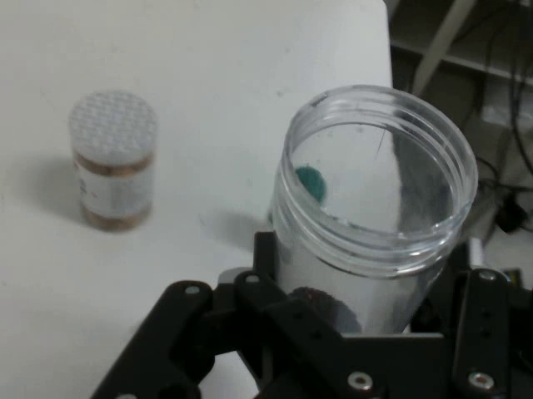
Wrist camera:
At what distance from the camera does the jar near (112, 124) appear, in cm?
37.6 centimeters.
How wide must the gripper open to fit around the jar near (112, 124), in cm?
5.8 centimeters.
